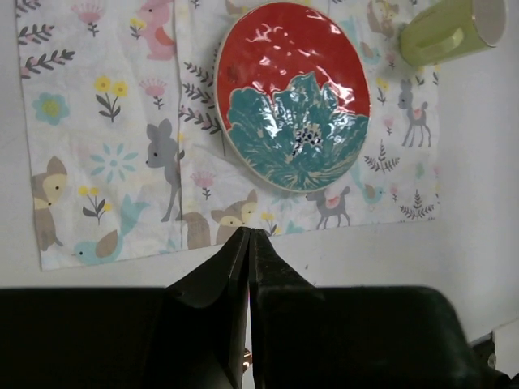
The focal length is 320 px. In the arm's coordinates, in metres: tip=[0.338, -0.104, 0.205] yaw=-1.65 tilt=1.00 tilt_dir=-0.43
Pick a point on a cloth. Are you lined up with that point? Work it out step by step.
Cloth: pixel (128, 146)
Going straight down, the gripper lands at: (167, 218)
Error right in the picture ≈ -0.037 m
Error up in the picture ≈ 0.070 m
Picture right, in the arm's axes = (cos(yaw), sin(yaw)) = (cos(-1.65), sin(-1.65)) = (-0.079, -0.997)
Picture up, in the arm's axes = (-sin(yaw), cos(yaw)) = (0.997, -0.079)
Move = error right · picture right + error up · picture up = -0.037 · (-0.079, -0.997) + 0.070 · (0.997, -0.079) = (0.073, 0.031) m
New position = tip + move = (0.338, -0.104) + (0.073, 0.031) = (0.411, -0.073) m
Distance to move = √(0.073² + 0.031²) = 0.079 m
Lined up (within 0.02 m)? 0.079 ≥ 0.02, so no
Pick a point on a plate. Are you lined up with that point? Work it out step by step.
Plate: pixel (290, 85)
Going straight down, the gripper lands at: (167, 218)
Error right in the picture ≈ 0.139 m
Error up in the picture ≈ 0.154 m
Picture right, in the arm's axes = (cos(yaw), sin(yaw)) = (cos(-1.65), sin(-1.65)) = (-0.079, -0.997)
Picture up, in the arm's axes = (-sin(yaw), cos(yaw)) = (0.997, -0.079)
Move = error right · picture right + error up · picture up = 0.139 · (-0.079, -0.997) + 0.154 · (0.997, -0.079) = (0.143, -0.151) m
New position = tip + move = (0.338, -0.104) + (0.143, -0.151) = (0.481, -0.255) m
Distance to move = √(0.143² + (-0.151)²) = 0.208 m
Lined up (within 0.02 m)? 0.208 ≥ 0.02, so no
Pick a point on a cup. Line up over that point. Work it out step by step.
Cup: pixel (455, 28)
Going straight down, the gripper lands at: (167, 218)
Error right in the picture ≈ 0.326 m
Error up in the picture ≈ 0.229 m
Picture right, in the arm's axes = (cos(yaw), sin(yaw)) = (cos(-1.65), sin(-1.65)) = (-0.079, -0.997)
Picture up, in the arm's axes = (-sin(yaw), cos(yaw)) = (0.997, -0.079)
Move = error right · picture right + error up · picture up = 0.326 · (-0.079, -0.997) + 0.229 · (0.997, -0.079) = (0.203, -0.343) m
New position = tip + move = (0.338, -0.104) + (0.203, -0.343) = (0.541, -0.447) m
Distance to move = √(0.203² + (-0.343)²) = 0.399 m
Already lined up (within 0.02 m)? 0.399 ≥ 0.02, so no
